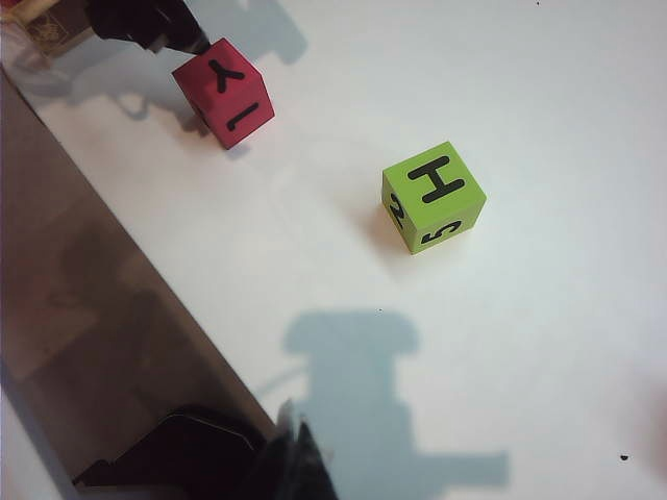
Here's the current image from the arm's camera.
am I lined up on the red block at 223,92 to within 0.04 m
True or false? False.
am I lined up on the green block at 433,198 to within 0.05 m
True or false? False.
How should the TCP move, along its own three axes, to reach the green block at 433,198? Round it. It's 7 cm right, 5 cm down and 22 cm forward in the gripper's frame.
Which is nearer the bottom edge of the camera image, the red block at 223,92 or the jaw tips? The jaw tips are closer to the bottom edge than the red block at 223,92.
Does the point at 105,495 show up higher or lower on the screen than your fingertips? In the picture, the point at 105,495 appears lower than the fingertips.
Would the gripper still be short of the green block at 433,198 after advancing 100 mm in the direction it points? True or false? True.
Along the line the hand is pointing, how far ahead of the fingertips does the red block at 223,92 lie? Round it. Close to 30 cm.
